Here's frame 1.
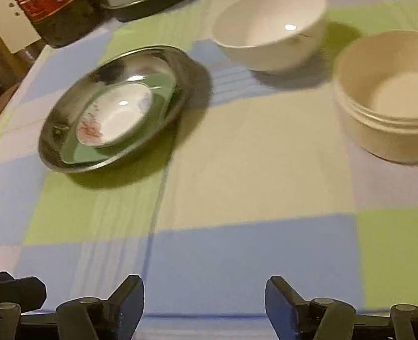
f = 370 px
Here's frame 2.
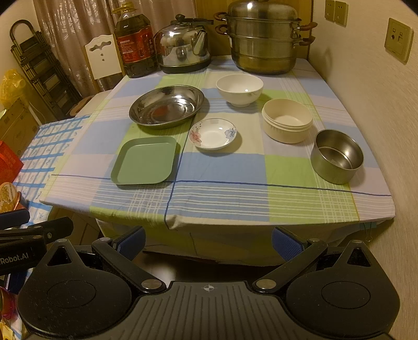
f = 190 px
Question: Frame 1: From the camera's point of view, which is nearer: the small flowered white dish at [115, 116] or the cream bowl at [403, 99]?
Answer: The cream bowl.

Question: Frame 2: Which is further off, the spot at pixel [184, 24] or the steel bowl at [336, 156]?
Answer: The spot at pixel [184, 24].

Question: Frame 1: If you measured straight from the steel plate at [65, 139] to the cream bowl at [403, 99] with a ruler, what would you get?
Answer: 392 mm.

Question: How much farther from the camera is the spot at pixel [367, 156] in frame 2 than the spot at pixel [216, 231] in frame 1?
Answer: 56 mm.

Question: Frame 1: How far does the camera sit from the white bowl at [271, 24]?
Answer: 404 mm.

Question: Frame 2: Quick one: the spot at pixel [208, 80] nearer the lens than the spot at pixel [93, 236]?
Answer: Yes.

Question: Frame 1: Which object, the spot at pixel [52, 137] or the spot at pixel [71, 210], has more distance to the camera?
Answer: The spot at pixel [52, 137].

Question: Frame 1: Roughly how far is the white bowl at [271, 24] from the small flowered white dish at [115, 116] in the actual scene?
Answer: 221 mm.

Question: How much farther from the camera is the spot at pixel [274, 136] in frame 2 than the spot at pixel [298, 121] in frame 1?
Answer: 66 mm.

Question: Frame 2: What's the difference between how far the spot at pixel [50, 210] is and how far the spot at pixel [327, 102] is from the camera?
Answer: 219 mm.

